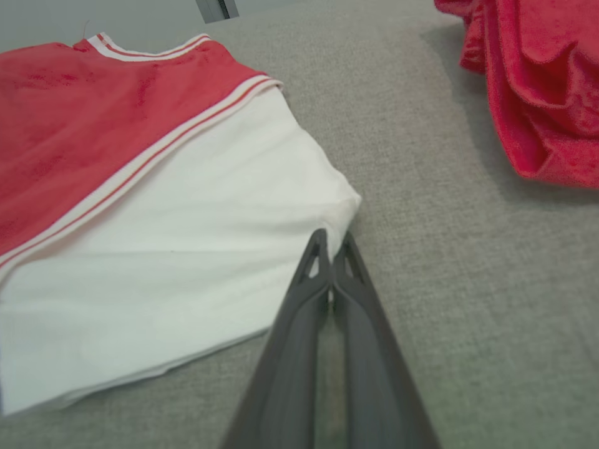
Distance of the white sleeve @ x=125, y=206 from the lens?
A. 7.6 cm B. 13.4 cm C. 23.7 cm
B
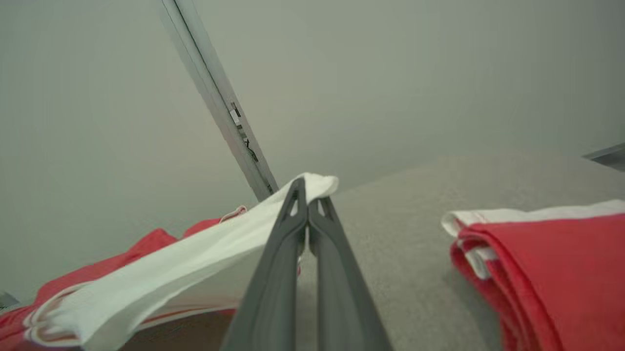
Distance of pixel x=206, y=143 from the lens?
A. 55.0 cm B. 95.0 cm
A
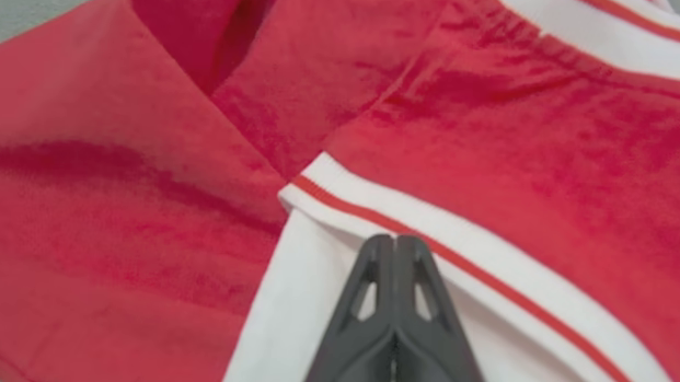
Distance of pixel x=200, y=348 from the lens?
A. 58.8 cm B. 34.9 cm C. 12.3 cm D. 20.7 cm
C
